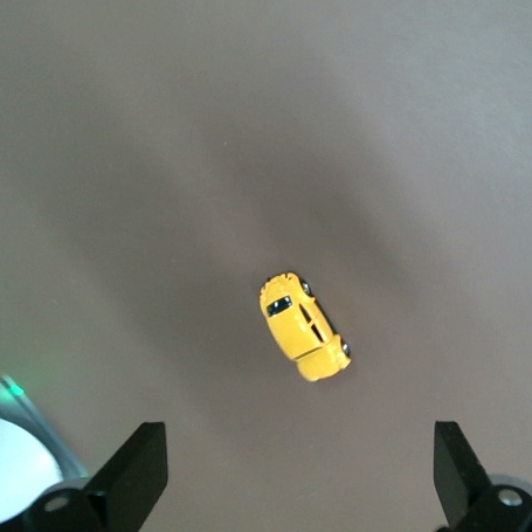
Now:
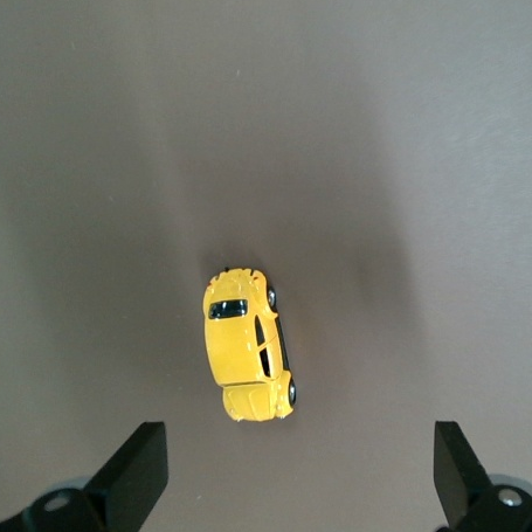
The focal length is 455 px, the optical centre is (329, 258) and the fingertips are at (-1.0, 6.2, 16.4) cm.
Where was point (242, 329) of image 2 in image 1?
[293, 316]
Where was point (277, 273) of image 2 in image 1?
[305, 269]
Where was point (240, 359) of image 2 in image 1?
[299, 337]
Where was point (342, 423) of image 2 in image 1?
[389, 358]
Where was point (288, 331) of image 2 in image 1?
[326, 306]
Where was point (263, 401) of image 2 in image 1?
[327, 361]
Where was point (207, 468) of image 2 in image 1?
[307, 422]
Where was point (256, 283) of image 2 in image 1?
[292, 281]
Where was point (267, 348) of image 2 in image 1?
[315, 323]
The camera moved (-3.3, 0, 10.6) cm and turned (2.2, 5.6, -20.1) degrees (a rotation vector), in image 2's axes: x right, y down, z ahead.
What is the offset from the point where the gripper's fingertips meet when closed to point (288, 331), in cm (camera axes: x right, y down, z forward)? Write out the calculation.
Same point in image 1: (326, 306)
Lens distortion: small
Corrected for the turn = (326, 306) rotated by (-2.2, -5.6, 20.1) degrees = (263, 312)
Disparity in x = 263 - 288 = -25 px
Pixels from centre = 263 - 329 = -66 px
Depth = (focal length * move right - pixels from centre * move ahead) / disparity = (455 * (-3.3) - (-66) * 10.6) / (-25) = (-1501.5 - (-699.6)) / (-25) = -801.9 / (-25) = 32.1 cm
Right of the camera = (x - centre x) * depth / focal length = (288 - 329) * 32.1 / 455 = -2.9 cm
Down from the camera = (y - centre y) * depth / focal length = (331 - 258) * 32.1 / 455 = 5.2 cm
Offset = (right, down, depth) - fingertips = (-2.9, 5.2, 32.1) - (-1.0, 6.2, 16.4) = (-1.9, -1.0, 15.7) cm
Is that point where the fingertips would close? no
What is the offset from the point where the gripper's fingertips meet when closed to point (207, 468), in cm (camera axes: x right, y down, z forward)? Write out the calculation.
Same point in image 1: (307, 422)
Lens distortion: small
Corrected for the turn = (307, 422) rotated by (-2.2, -5.6, 20.1) degrees = (202, 418)
Disparity in y = 418 - 468 = -50 px
Pixels from centre = 418 - 258 = 160 px
Depth = (focal length * move down - pixels from centre * move ahead) / disparity = (455 * 0 - 160 * 10.6) / (-50) = (0 - 1696) / (-50) = -1696 / (-50) = 33.9 cm
Right of the camera = (x - centre x) * depth / focal length = (207 - 329) * 33.9 / 455 = -9.1 cm
Down from the camera = (y - centre y) * depth / focal length = (468 - 258) * 33.9 / 455 = 15.6 cm
Offset = (right, down, depth) - fingertips = (-9.1, 15.6, 33.9) - (-1.0, 6.2, 16.4) = (-8.1, 9.4, 17.5) cm
Is that point where the fingertips would close? no
